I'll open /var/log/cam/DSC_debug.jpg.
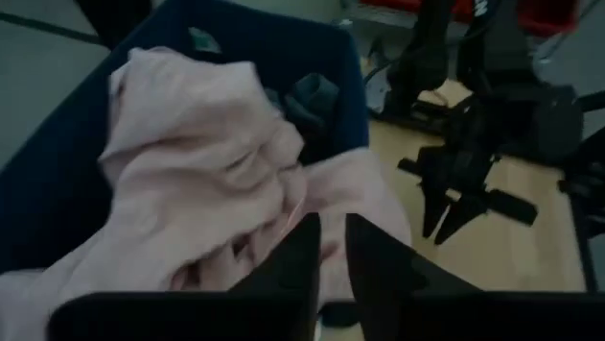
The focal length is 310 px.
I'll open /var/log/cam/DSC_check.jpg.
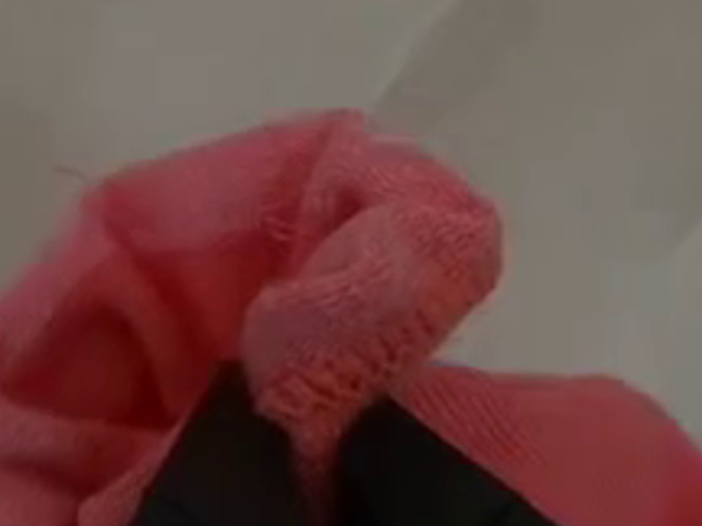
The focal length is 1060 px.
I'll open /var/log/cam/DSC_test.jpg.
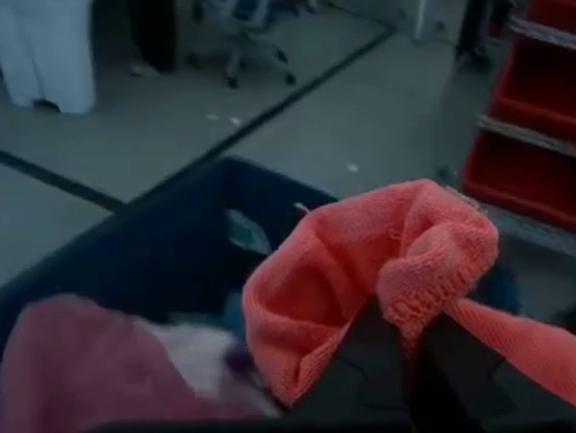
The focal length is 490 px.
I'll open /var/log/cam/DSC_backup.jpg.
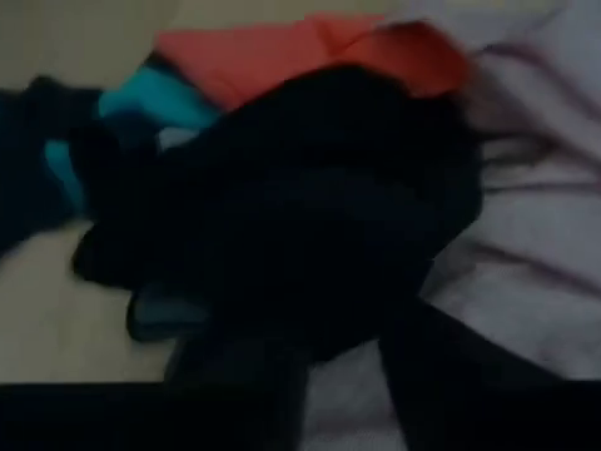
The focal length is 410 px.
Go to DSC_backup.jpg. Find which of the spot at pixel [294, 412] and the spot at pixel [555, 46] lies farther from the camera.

the spot at pixel [555, 46]

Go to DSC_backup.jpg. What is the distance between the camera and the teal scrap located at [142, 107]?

16.9 cm

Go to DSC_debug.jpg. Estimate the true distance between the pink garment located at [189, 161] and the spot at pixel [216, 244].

6.5 cm

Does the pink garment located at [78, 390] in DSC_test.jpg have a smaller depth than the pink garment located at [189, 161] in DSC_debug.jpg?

yes

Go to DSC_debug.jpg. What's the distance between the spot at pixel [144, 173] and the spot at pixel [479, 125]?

38.4 cm

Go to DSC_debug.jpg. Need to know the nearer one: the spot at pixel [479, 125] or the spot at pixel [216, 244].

the spot at pixel [216, 244]

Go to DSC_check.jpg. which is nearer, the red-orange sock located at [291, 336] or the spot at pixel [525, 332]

the red-orange sock located at [291, 336]

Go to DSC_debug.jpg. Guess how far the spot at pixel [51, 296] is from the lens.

21.4 cm

